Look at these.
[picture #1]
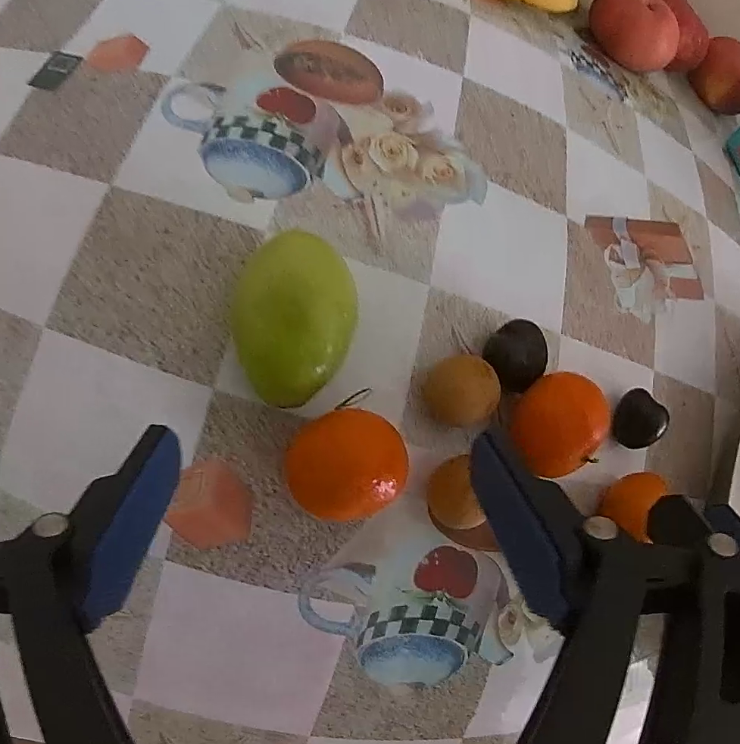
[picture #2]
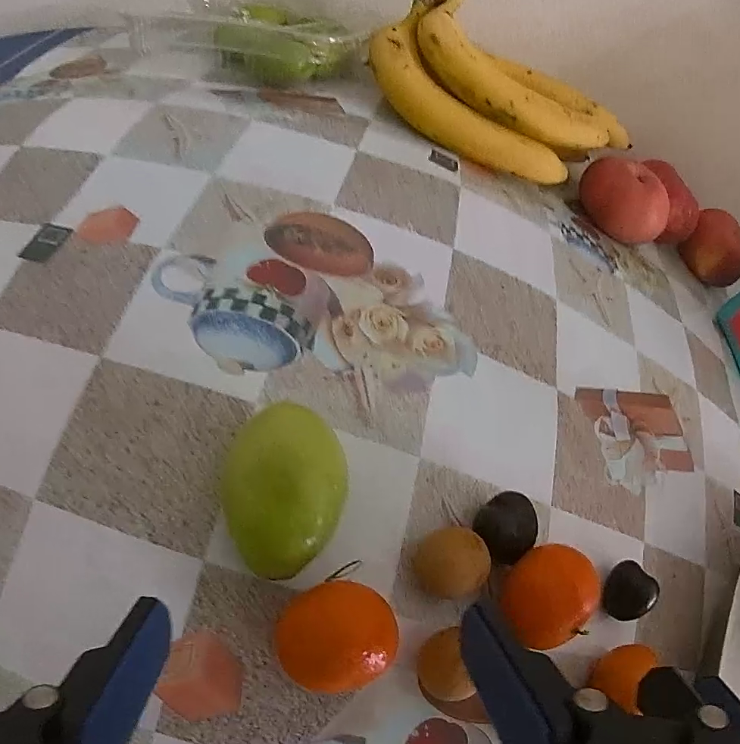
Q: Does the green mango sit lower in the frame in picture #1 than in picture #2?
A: no
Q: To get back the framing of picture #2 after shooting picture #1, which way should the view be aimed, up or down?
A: up
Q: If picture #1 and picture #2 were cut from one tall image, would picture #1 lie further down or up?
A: down
